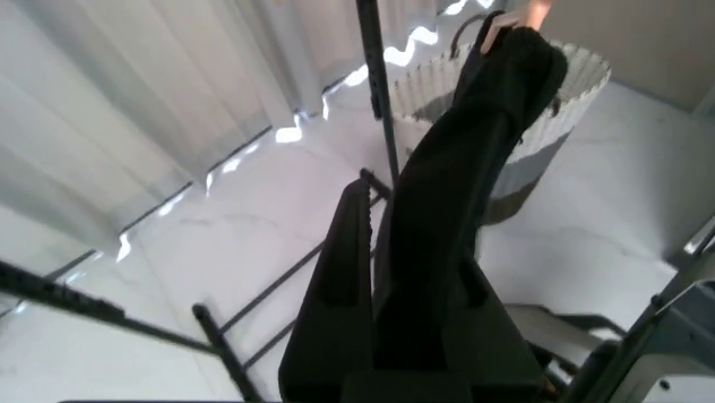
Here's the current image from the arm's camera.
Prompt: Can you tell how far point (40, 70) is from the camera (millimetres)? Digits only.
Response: 924

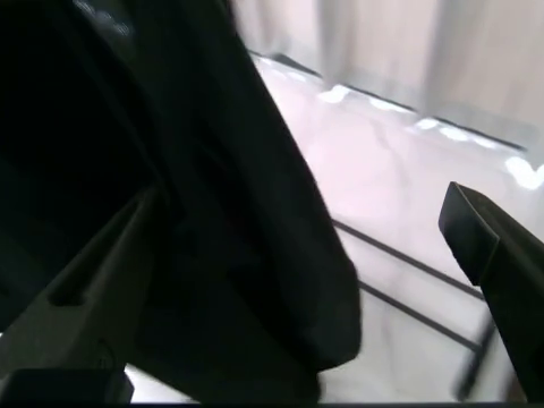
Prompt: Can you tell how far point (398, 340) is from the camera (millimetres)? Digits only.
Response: 983

